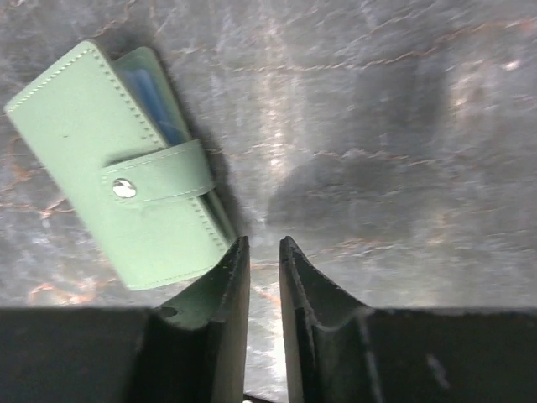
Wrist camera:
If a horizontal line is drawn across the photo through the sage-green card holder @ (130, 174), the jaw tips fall below it.
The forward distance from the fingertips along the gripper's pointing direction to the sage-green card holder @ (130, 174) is 21 millimeters.
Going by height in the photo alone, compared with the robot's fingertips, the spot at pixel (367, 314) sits lower.
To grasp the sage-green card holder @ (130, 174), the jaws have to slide left.
